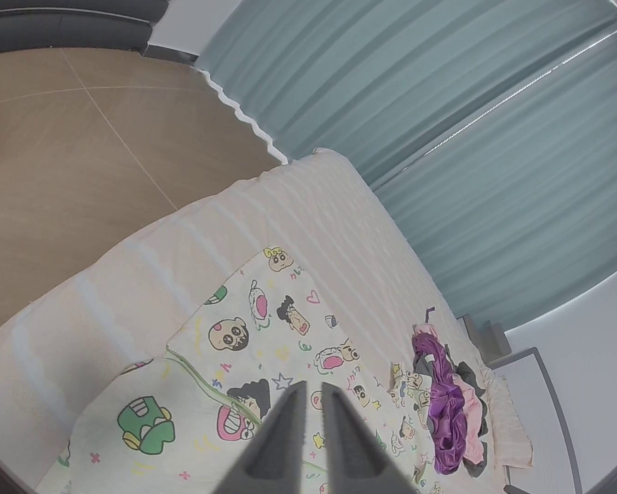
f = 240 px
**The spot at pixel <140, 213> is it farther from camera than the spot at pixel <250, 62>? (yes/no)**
No

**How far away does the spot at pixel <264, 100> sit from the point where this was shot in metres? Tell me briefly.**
Roughly 1.53m.

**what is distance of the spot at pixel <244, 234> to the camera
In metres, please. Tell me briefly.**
Depth: 0.36m.

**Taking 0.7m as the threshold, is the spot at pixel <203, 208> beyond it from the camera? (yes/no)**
No

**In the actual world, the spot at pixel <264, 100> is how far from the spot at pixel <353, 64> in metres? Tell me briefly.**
Straight line: 0.65m.

